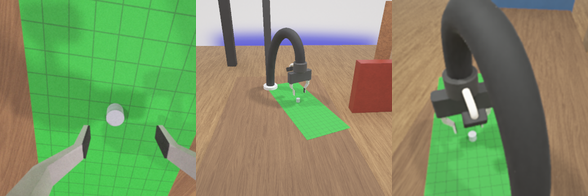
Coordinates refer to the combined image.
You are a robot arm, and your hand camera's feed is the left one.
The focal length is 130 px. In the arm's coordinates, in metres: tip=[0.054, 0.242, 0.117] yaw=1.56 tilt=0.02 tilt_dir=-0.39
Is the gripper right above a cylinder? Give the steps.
Cylinder: at (115, 115)
Where the gripper would land: (121, 118)
Offset right in the image: about -0.008 m
Offset up in the image: about 0.004 m
Image right, in the arm's axes = (cos(yaw), sin(yaw)) = (cos(1.56), sin(1.56)) = (0.011, 1.000)
Image up, in the arm's axes = (-sin(yaw), cos(yaw)) = (-1.000, 0.011)
Move = offset right * image right + offset up * image up = -0.008 * (0.011, 1.000) + 0.004 * (-1.000, 0.011) = (-0.004, -0.008) m
Target = tip + move = (0.054, 0.242) + (-0.004, -0.008) = (0.050, 0.234) m
Distance to move = sqrt((-0.004)^2 + (-0.008)^2) = 0.009 m
Lined up (within 0.02 m)? 0.009 < 0.02, so yes
